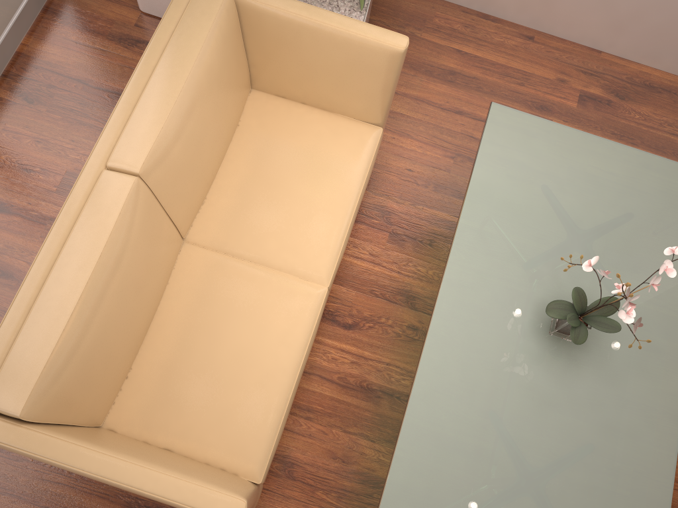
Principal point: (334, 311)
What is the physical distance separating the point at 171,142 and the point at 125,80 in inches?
48.6

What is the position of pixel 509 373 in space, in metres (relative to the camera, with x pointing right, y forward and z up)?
(0.61, 2.03, -0.22)

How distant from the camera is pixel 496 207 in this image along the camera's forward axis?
2.22m

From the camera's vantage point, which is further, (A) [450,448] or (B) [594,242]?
(B) [594,242]

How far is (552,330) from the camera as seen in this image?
208cm

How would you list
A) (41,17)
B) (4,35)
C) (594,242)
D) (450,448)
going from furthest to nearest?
(41,17), (4,35), (594,242), (450,448)

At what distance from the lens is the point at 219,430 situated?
2027 millimetres

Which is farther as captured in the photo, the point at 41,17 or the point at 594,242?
the point at 41,17

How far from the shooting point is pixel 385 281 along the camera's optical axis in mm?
2697

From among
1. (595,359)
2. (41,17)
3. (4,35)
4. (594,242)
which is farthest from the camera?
(41,17)

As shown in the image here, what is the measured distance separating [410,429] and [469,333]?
0.41 metres

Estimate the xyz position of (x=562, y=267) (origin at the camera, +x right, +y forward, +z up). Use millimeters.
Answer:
(845, 2170, 160)

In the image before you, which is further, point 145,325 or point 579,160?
point 579,160

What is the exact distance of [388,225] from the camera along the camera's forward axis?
110 inches

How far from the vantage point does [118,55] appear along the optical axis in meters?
2.94

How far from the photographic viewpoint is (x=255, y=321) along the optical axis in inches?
84.6

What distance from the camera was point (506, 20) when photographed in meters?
3.22

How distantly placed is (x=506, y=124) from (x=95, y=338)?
1.74 metres

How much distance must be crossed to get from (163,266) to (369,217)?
108 centimetres

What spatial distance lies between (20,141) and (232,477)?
1.95 meters

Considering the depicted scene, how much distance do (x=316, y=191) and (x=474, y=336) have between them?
2.76 ft

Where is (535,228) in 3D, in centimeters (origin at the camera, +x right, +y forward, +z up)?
(76, 221, 31)

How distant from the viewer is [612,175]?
7.57ft
